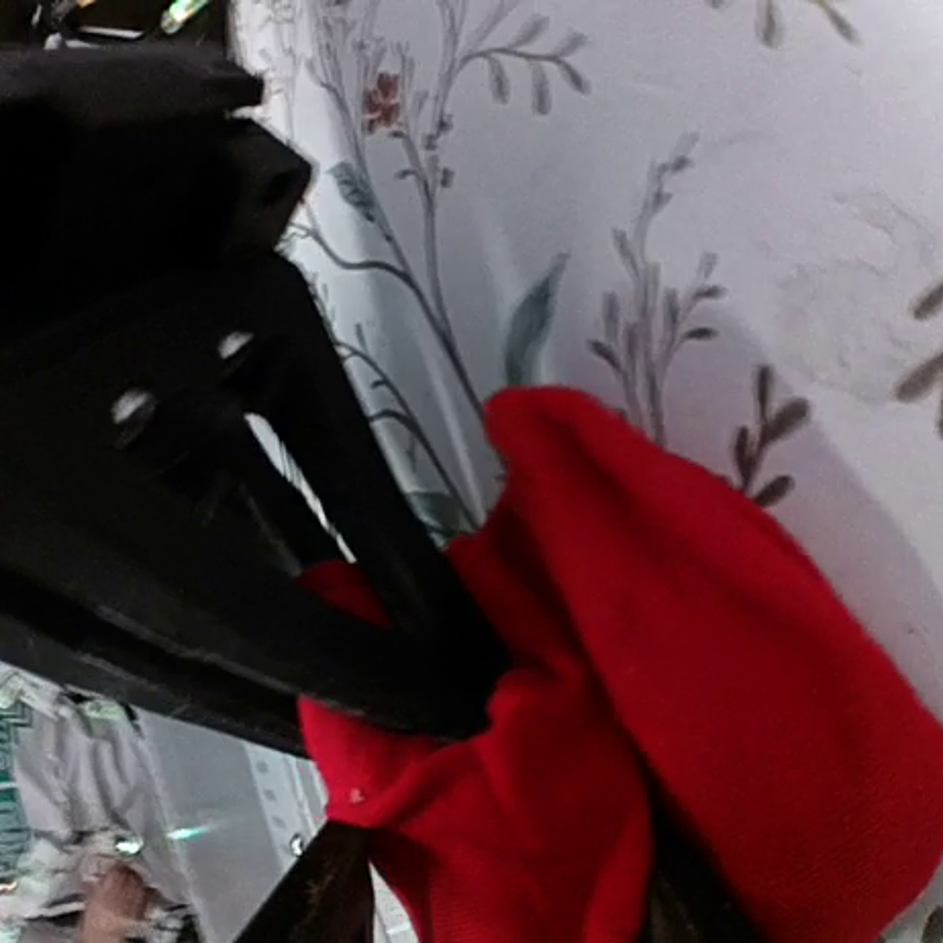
(1) Looking at this wrist-camera photo, should the end effector go up or down to be pointed right at the red fabric @ (690, 658)?
Solution: up
